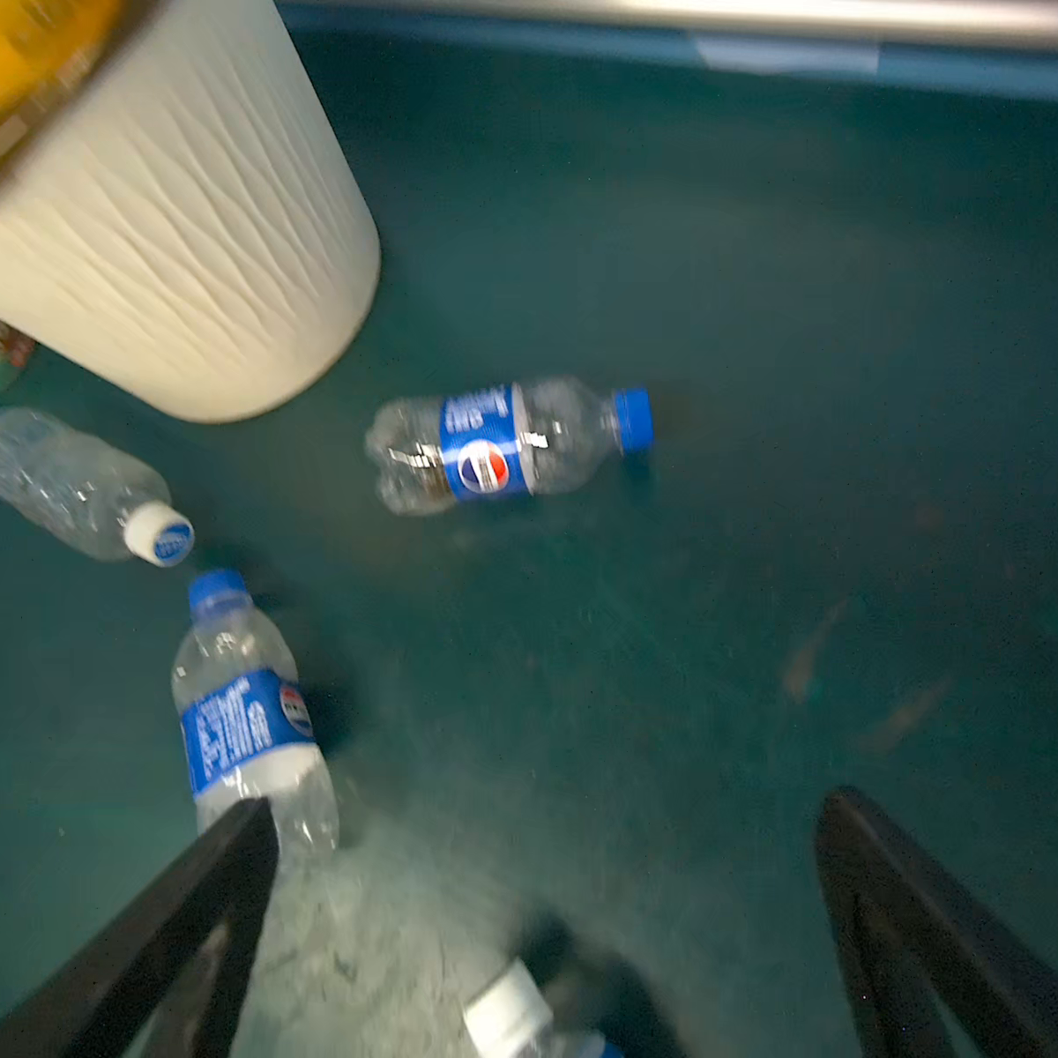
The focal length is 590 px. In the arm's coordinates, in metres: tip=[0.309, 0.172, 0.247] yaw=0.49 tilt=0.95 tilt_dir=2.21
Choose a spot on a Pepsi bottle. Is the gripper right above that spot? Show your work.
Pepsi bottle: pixel (502, 443)
Spot straight below the gripper: (622, 831)
Gap right in the picture ≈ -0.048 m
Gap up in the picture ≈ 0.172 m
Picture right, in the arm's axes = (cos(yaw), sin(yaw)) = (cos(0.49), sin(0.49)) = (0.882, 0.471)
Picture up, in the arm's axes = (-sin(yaw), cos(yaw)) = (-0.471, 0.882)
Move = gap right × picture right + gap up × picture up = -0.048 × (0.882, 0.471) + 0.172 × (-0.471, 0.882) = (-0.123, 0.129) m
Goal = tip + move = (0.309, 0.172) + (-0.123, 0.129) = (0.186, 0.301) m
Distance to move = √((-0.123)² + 0.129²) = 0.178 m
Lined up (within 0.02 m)? 0.178 ≥ 0.02, so no
